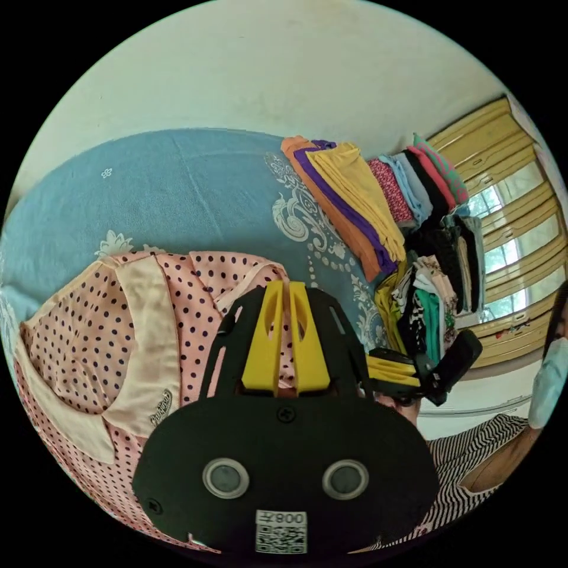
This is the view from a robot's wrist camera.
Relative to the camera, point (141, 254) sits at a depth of 15.5 cm.
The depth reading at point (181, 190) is 21.5 cm.
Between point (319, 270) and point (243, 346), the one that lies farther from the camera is point (319, 270).
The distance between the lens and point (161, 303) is 15.9 cm.
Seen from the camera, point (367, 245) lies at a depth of 35.8 cm.
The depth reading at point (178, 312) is 17.2 cm.
